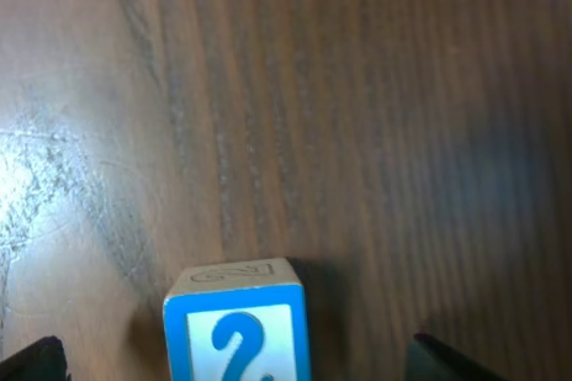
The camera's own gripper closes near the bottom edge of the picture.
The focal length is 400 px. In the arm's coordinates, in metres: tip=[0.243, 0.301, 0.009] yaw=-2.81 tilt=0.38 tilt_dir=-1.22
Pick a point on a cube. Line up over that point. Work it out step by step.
Cube: at (234, 315)
Spot straight below the gripper: (228, 367)
Gap right in the image ≈ 0.001 m
Gap up in the image ≈ 0.015 m
Image right, in the arm's axes = (cos(yaw), sin(yaw)) = (cos(-2.81), sin(-2.81)) = (-0.946, -0.326)
Image up, in the arm's axes = (-sin(yaw), cos(yaw)) = (0.326, -0.946)
Move = gap right * image right + gap up * image up = 0.001 * (-0.946, -0.326) + 0.015 * (0.326, -0.946) = (0.004, -0.015) m
New position = tip + move = (0.243, 0.301) + (0.004, -0.015) = (0.247, 0.286) m
Length of the move = sqrt(0.004^2 + (-0.015)^2) = 0.016 m
Lined up before moving (within 0.02 m)? 0.016 < 0.02, so yes
